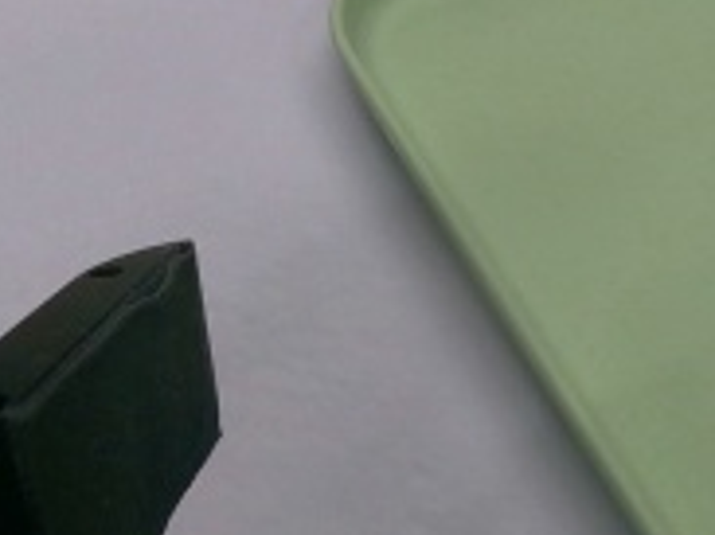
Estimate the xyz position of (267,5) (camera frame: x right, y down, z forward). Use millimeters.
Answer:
(-22, -66, 223)

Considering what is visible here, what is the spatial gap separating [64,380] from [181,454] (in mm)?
24

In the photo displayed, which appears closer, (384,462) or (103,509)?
(103,509)

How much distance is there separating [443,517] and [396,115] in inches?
3.43

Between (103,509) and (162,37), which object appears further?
(162,37)

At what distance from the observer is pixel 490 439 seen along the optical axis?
0.502 ft

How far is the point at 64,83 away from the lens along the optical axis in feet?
0.700

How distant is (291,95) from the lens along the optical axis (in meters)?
0.206

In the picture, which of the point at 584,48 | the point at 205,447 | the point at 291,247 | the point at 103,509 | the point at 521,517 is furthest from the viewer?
the point at 584,48

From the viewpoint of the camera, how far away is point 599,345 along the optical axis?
0.158 meters

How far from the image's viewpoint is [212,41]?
0.714 feet

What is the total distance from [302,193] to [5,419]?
0.401 ft

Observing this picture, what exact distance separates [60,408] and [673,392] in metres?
0.113

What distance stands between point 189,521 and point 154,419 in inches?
2.57

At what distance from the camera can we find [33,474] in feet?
0.239

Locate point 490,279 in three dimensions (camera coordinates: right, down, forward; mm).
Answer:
(26, 2, 162)

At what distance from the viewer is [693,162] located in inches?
7.10

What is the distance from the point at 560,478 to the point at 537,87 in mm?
94

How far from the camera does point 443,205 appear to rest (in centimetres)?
17.2

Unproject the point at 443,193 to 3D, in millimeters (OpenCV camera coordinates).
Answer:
(18, -15, 174)

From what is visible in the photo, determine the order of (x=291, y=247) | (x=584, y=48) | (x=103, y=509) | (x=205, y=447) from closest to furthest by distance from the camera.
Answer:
(x=103, y=509) < (x=205, y=447) < (x=291, y=247) < (x=584, y=48)

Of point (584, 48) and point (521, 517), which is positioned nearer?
point (521, 517)

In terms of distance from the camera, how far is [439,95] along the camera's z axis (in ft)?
0.648
